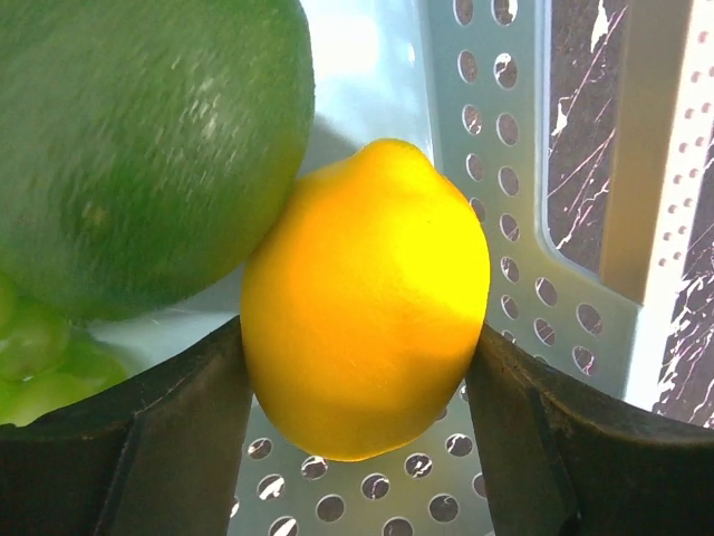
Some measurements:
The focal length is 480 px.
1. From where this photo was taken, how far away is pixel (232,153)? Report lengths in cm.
Roughly 8.6 cm.
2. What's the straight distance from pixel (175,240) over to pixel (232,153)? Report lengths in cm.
Around 1.9 cm, point to point.
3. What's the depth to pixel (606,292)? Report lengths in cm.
That's 11.5 cm.
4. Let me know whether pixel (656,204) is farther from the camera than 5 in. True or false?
false
